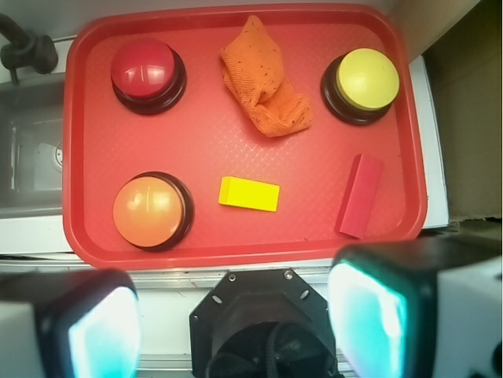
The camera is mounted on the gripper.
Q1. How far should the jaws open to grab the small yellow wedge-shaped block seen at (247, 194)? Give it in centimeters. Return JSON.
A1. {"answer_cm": 3.1}

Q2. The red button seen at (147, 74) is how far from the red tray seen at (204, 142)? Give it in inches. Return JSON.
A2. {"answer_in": 3.8}

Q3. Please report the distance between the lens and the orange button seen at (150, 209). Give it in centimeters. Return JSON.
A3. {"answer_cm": 26.0}

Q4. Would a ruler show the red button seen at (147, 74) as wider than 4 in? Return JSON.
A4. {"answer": false}

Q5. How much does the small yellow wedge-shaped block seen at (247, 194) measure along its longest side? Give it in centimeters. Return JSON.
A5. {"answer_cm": 6.6}

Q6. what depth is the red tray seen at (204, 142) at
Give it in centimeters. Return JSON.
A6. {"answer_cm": 30.4}

